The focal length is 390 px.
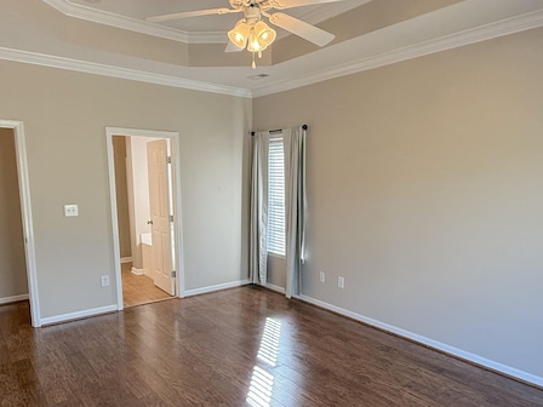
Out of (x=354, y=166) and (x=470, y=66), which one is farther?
(x=354, y=166)

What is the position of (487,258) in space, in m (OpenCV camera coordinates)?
(1.86, 0.48, 3.19)

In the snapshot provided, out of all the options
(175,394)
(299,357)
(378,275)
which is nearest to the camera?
(175,394)

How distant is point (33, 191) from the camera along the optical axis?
14.1ft

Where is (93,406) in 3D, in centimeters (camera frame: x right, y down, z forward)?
(-131, 150, 283)

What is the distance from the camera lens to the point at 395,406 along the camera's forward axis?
2.70 m

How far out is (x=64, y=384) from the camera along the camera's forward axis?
314 cm

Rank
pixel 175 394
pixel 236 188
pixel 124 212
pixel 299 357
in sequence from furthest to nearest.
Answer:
pixel 124 212 > pixel 236 188 > pixel 299 357 > pixel 175 394

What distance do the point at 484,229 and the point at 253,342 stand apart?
244 centimetres

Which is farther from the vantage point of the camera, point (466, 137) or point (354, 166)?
point (354, 166)

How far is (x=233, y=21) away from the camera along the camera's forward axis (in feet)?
13.4

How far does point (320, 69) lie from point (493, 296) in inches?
120

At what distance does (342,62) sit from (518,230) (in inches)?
97.0

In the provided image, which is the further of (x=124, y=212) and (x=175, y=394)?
(x=124, y=212)

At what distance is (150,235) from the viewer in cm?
625

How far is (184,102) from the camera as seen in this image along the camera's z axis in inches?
208

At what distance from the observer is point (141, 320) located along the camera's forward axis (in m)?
4.56

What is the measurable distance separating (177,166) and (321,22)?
2573mm

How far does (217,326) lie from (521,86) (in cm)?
370

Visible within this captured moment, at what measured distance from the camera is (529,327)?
2.94 m

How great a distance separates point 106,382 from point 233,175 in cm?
333

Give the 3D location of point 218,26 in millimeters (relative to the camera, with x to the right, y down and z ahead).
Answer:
(-527, -1805, 4178)

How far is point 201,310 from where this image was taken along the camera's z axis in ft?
16.0
